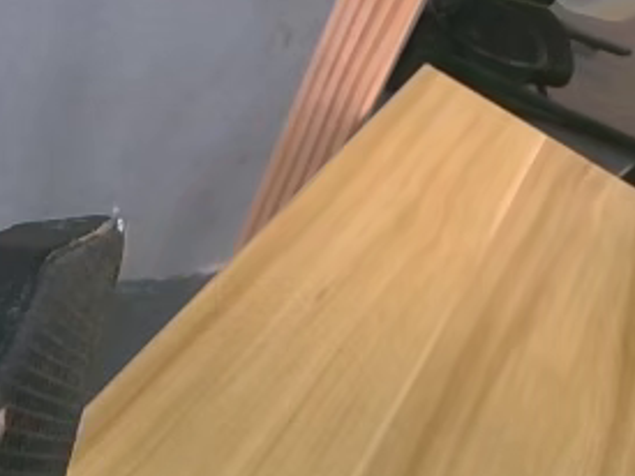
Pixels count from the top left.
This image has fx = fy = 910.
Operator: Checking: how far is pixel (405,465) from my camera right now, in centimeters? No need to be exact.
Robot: 35cm
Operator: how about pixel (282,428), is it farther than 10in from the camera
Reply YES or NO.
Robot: YES
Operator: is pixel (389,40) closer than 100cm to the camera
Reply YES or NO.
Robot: YES
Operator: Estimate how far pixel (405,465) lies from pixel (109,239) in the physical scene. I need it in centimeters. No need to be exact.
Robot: 28cm
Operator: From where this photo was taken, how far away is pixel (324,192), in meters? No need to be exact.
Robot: 0.48m
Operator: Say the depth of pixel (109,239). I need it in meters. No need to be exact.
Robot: 0.10m
